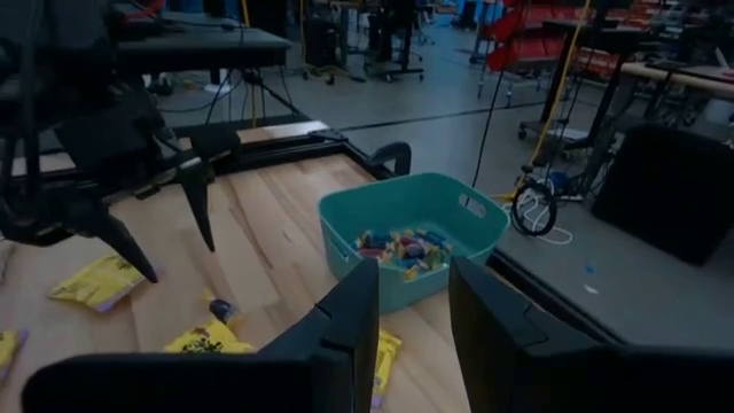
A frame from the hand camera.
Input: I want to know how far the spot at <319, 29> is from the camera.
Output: Roughly 176.2in.
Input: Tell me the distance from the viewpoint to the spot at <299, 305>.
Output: Roughly 15.6in.
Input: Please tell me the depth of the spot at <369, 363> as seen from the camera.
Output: Roughly 3.2in.
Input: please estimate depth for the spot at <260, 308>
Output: Roughly 15.3in.
